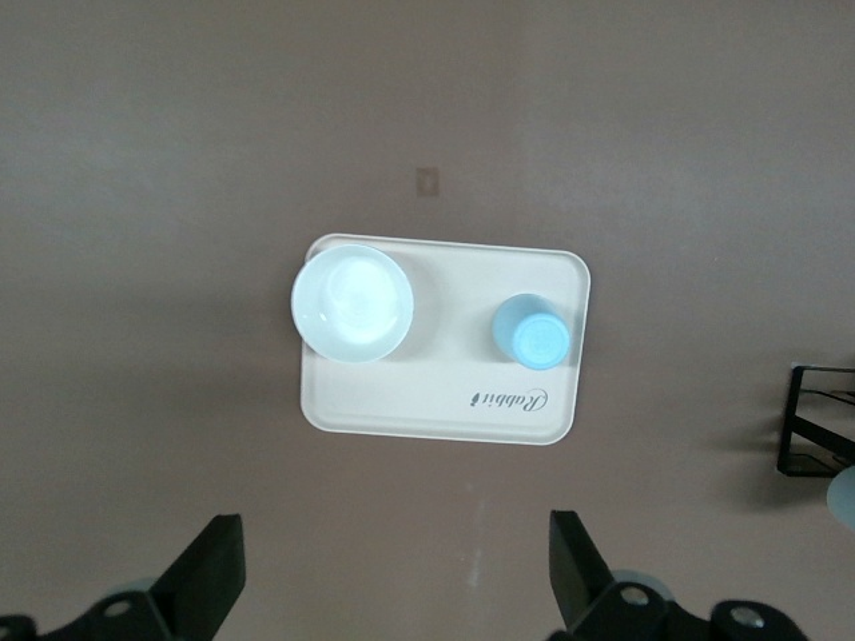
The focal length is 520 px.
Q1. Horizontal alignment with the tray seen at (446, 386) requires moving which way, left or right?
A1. Right.

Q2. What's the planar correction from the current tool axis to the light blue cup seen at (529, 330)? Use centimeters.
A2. Right: 10.2 centimeters, up: 3.0 centimeters.

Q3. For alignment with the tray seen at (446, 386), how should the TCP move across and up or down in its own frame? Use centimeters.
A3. Right: 2.7 centimeters, down: 4.2 centimeters.

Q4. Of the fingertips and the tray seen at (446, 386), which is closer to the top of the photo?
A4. The tray seen at (446, 386).

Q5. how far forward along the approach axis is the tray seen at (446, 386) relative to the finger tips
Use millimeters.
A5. 415 millimeters.

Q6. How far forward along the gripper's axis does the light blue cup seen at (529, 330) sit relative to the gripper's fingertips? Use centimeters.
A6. 32.9 centimeters.

